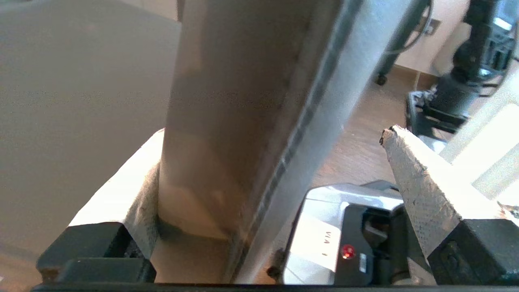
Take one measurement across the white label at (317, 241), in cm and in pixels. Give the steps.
Actual span ≈ 8.8 cm
Endpoints: (310, 260), (326, 223)
Apparent span = √((326 − 310)² + (260 − 223)²) = 40 px
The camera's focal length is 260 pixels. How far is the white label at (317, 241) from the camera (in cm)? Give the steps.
Distance = focal length × actual span ÷ apparent span = 260 × 8.8 ÷ 40 = 57.2 cm
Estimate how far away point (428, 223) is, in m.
0.10
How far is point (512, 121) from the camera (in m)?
0.29
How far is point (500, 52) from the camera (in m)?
0.44
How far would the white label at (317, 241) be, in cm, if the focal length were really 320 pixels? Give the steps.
Distance = focal length × actual span ÷ apparent span = 320 × 8.8 ÷ 40 = 70.4 cm
